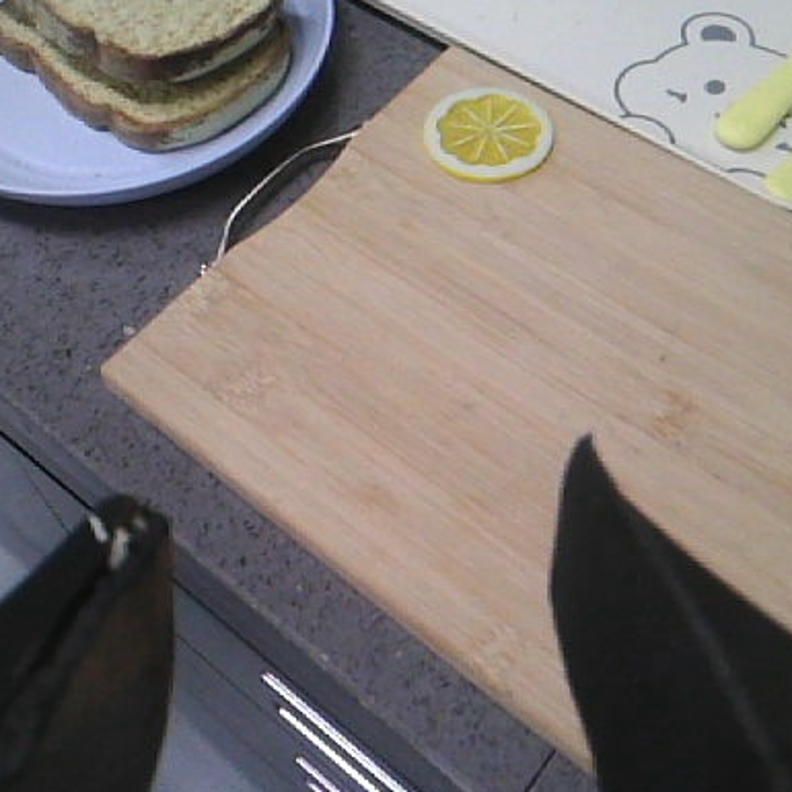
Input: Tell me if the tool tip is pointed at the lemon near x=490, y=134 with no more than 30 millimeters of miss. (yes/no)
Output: No
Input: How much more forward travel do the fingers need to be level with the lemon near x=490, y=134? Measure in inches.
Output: Still 14.0 inches.
